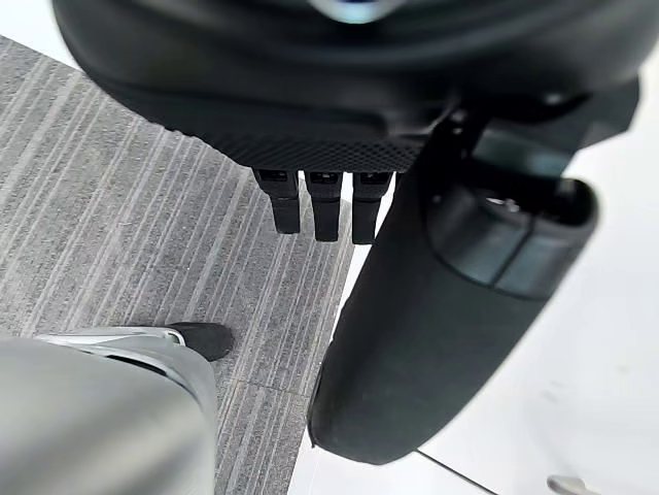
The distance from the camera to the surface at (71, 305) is 49.3 centimeters.
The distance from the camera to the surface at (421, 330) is 5.8 centimeters.
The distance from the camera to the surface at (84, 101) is 54.4 centimeters.
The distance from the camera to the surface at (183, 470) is 15.5 centimeters.
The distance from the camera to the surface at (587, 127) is 4.9 centimeters.
